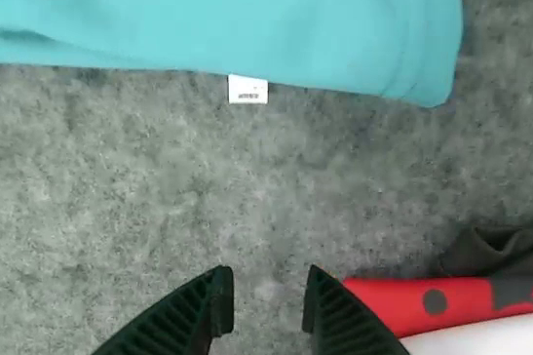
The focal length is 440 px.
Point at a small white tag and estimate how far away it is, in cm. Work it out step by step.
Pixel: (248, 91)
Edges: (228, 89), (267, 89)
Apparent span = 267 − 228 = 39 px
Real span ≈ 1.3 cm
Depth = focal length × real span ÷ apparent span = 440 × 1.3 ÷ 39 = 14.7 cm
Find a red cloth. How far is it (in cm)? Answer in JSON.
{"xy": [458, 299], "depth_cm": 16.5}
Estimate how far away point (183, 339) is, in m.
0.10
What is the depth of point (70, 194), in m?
0.17
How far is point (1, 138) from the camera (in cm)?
16.3
